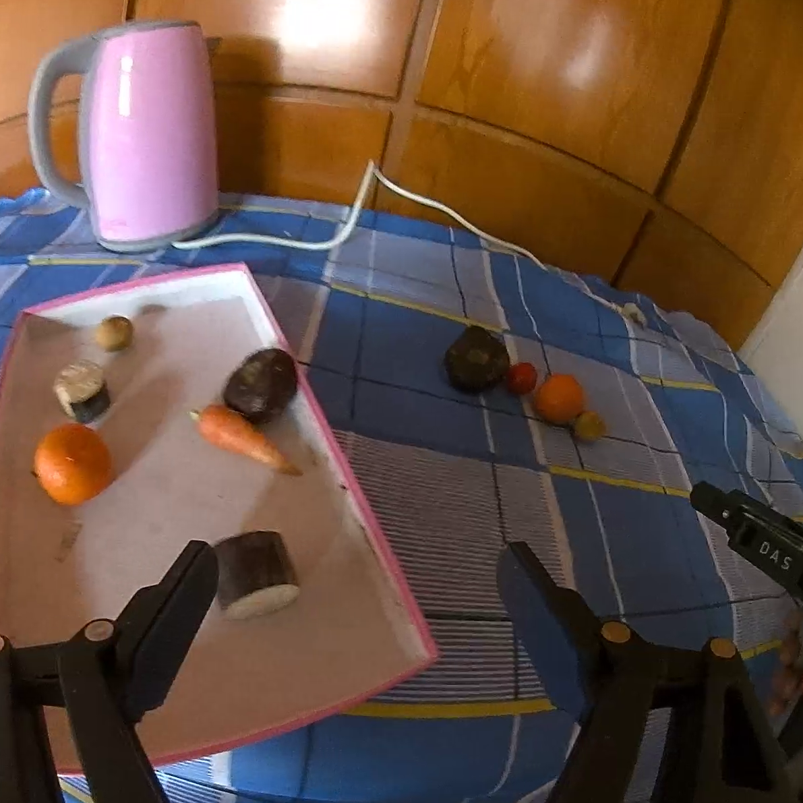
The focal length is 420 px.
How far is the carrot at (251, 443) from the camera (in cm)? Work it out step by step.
Real size ≈ 6.5 cm
Opposite edges: (196, 412), (300, 472)
Apparent size = √((300 - 196)² + (472 - 412)²) = 120 px
Distance from the camera = focal length × real size / apparent size = 420 × 6.5 / 120 = 22.8 cm
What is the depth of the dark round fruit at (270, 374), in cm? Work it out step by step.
Real size ≈ 4.3 cm
Opposite edges: (240, 414), (288, 353)
Apparent size = √((288 - 240)² + (414 - 353)²) = 78 px
Distance from the camera = focal length × real size / apparent size = 420 × 4.3 / 78 = 23.2 cm
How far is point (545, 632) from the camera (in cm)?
7.7
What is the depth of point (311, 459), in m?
0.222
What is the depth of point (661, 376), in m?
0.376
